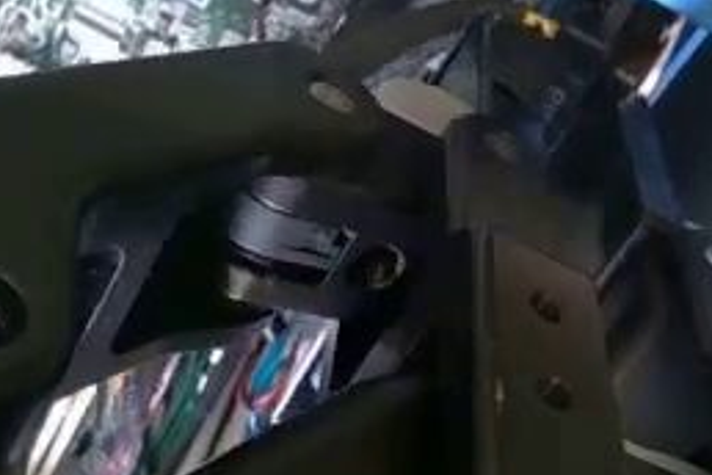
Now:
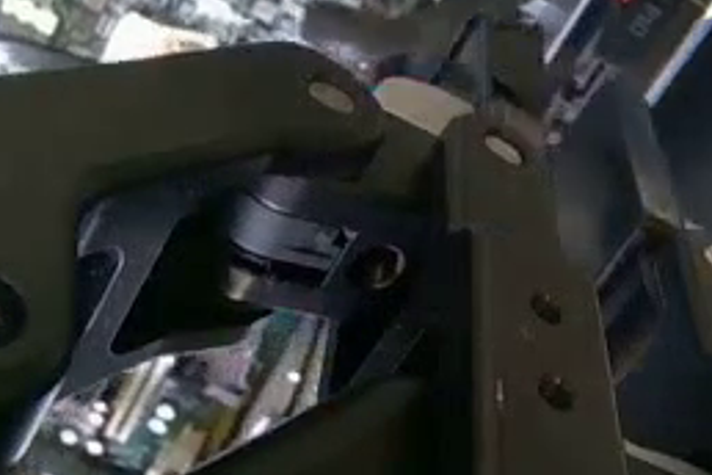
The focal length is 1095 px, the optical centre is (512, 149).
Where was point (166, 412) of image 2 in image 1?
out of view
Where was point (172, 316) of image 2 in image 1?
on the gripper
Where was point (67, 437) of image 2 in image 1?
out of view
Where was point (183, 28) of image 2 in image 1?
hidden
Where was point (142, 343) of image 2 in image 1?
on the gripper
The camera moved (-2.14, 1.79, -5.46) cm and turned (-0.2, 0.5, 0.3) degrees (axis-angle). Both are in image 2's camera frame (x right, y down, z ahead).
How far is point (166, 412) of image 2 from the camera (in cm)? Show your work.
In image 1: out of view, so can't triangulate
Depth ≈ 44.3 cm
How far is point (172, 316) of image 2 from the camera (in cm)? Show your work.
In image 1: it moves with the camera, so can't triangulate
Depth ≈ 10.0 cm
